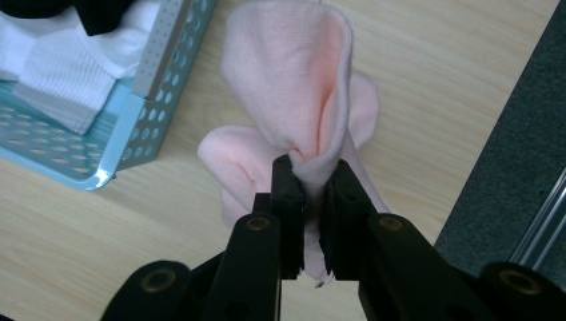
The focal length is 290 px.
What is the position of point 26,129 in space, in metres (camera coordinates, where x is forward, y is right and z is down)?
(0.211, -0.188, -0.023)

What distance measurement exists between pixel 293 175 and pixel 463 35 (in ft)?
0.73

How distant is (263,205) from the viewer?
0.285ft

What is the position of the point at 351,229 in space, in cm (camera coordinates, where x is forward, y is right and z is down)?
(7.7, 1.8, 1.8)

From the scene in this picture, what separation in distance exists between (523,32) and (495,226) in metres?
0.87

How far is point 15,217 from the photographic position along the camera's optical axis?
26.5 cm

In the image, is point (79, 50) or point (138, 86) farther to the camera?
point (79, 50)

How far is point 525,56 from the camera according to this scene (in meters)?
0.23

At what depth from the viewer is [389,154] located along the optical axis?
9.51 inches

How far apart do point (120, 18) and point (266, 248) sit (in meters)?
0.23

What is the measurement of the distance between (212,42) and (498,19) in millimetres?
230

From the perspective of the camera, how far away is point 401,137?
0.24 metres

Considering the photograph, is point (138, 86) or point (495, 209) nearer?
point (138, 86)

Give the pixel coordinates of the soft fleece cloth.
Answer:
(294, 87)

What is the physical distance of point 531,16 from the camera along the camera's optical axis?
22.7 centimetres

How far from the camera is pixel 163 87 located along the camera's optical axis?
20.9 centimetres

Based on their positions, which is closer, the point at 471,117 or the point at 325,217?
the point at 325,217

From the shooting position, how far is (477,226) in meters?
0.89

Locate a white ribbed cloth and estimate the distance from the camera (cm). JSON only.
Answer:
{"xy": [63, 83], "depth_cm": 23.8}
